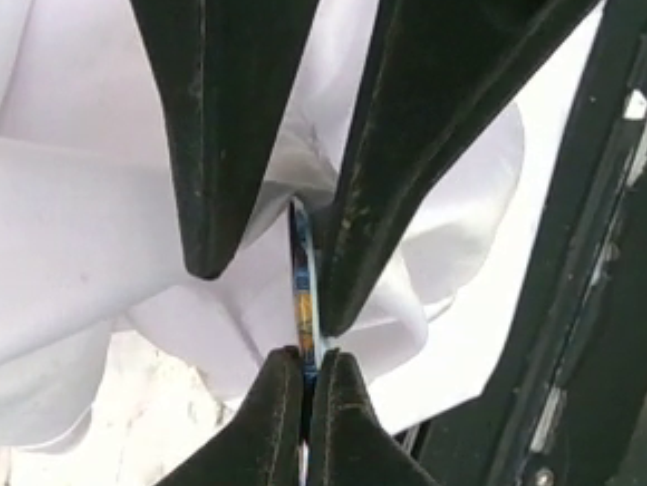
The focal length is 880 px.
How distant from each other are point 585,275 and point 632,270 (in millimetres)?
30

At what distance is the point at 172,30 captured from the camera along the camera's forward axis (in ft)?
0.377

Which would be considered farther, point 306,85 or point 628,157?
point 628,157

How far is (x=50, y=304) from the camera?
18.2cm

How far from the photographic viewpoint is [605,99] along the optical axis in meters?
0.452

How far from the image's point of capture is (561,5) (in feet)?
0.300

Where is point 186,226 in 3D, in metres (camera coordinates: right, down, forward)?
(-0.022, -0.003, 0.143)

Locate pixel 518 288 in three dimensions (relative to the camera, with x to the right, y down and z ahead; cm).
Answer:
(9.8, 2.3, 43.6)

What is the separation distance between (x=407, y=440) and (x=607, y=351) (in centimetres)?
12.3

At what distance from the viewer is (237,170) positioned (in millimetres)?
141

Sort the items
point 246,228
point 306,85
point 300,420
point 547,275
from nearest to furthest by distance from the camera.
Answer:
point 300,420
point 246,228
point 306,85
point 547,275

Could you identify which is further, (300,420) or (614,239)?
(614,239)

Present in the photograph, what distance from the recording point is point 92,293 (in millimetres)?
177

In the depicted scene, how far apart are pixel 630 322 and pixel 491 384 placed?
89mm

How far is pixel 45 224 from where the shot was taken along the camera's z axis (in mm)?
177

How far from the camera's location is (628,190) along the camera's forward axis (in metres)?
0.461

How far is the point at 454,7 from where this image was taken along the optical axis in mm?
94

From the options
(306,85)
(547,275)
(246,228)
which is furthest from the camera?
(547,275)

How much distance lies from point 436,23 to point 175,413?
32.2 cm

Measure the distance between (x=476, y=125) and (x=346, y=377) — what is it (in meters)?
0.041

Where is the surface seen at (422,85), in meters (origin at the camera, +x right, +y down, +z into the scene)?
(0.012, -0.019, 0.104)

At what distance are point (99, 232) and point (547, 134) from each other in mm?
296
